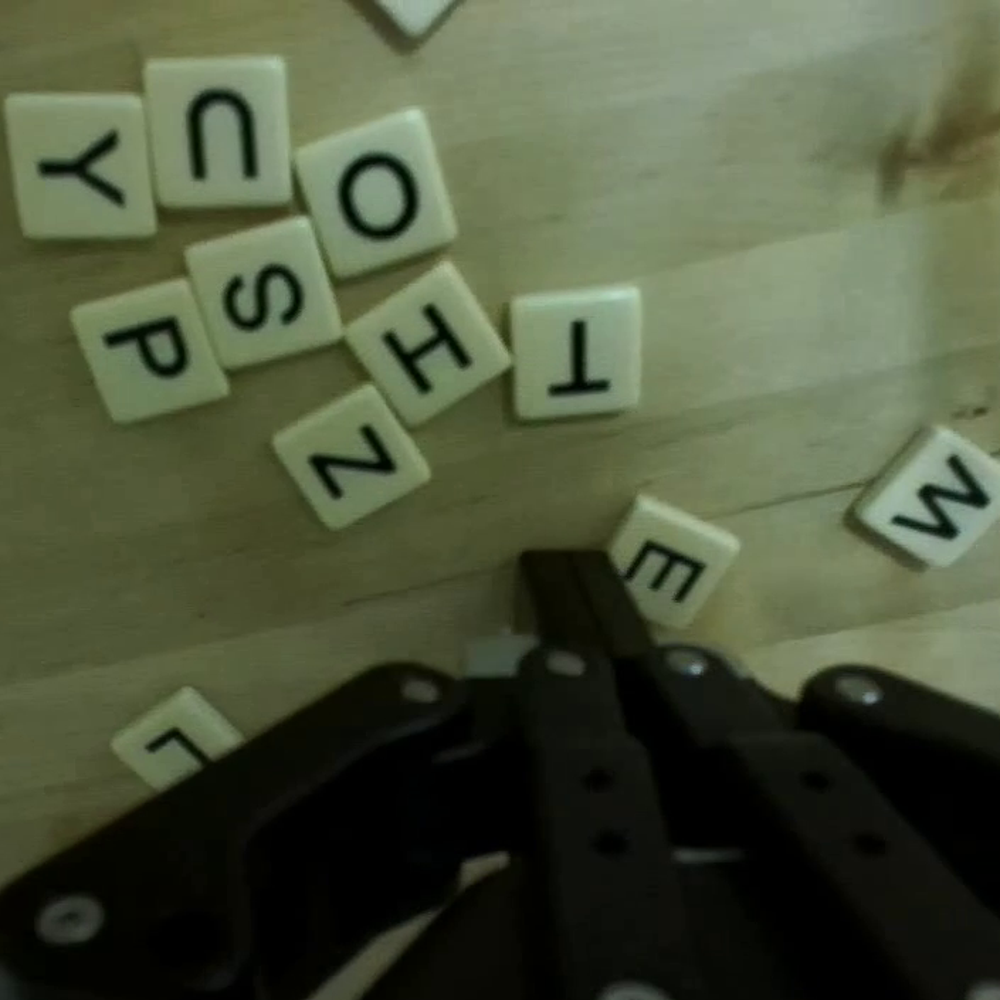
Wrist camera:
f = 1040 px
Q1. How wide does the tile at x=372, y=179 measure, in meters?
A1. 0.019 meters

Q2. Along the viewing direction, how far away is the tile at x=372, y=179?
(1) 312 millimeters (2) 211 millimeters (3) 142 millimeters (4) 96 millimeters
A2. 3

